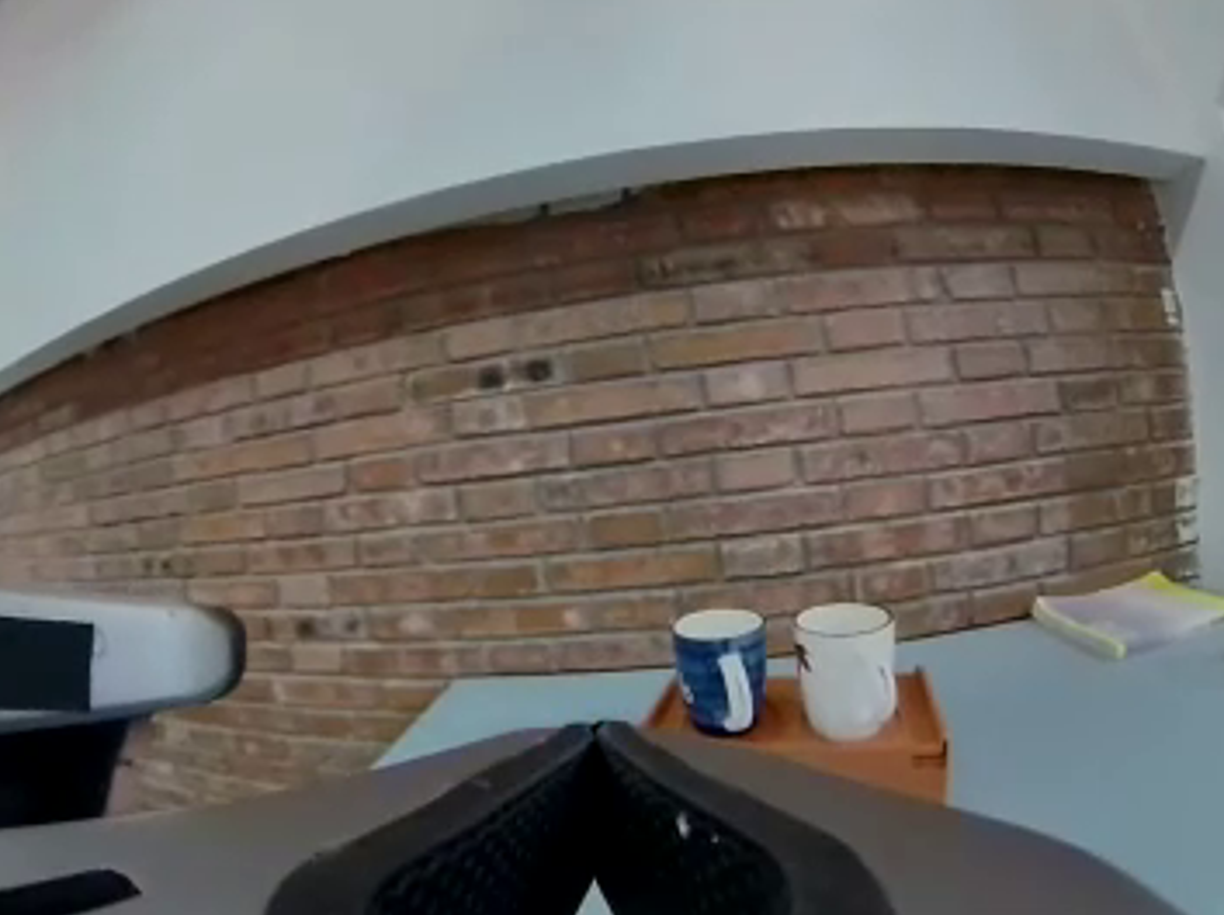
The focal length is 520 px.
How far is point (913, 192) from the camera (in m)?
0.61
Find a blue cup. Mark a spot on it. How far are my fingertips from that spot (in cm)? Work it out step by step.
Where the fingertips would meet: pixel (552, 718), depth: about 10.7 cm
Blue cup: pixel (719, 670), depth: about 37.6 cm
Forward = object depth - fingertip depth = 37.6 - 10.7 = 26.9 cm
Right of the fingertips: about 10.9 cm
Down from the fingertips: about 9.7 cm
Total distance = sqrt(forward^2 + right^2 + down^2) = sqrt(26.9^2 + 10.9^2 + 9.7^2) = 30.6 cm
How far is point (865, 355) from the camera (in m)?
0.64
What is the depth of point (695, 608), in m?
0.69
